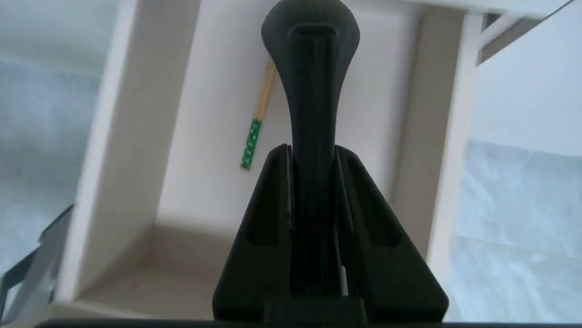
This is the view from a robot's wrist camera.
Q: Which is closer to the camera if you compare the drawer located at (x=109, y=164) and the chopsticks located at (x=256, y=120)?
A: the drawer
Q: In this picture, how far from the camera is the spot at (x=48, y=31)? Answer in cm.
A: around 45.0 centimeters
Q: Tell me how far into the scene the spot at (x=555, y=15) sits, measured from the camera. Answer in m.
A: around 0.257 meters
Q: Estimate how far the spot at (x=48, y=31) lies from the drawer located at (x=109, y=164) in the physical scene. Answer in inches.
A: around 12.2 inches
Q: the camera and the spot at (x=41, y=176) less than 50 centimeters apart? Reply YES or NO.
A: NO
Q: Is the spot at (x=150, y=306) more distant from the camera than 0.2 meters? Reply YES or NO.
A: YES
